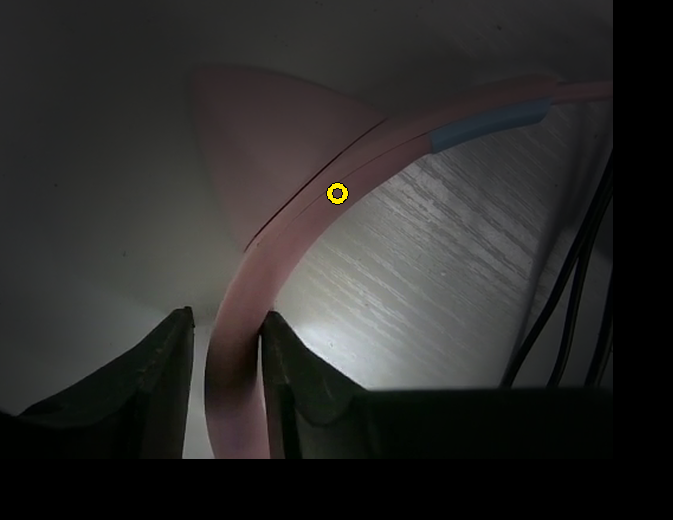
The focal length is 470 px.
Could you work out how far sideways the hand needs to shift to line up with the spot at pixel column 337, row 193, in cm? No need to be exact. right by 3
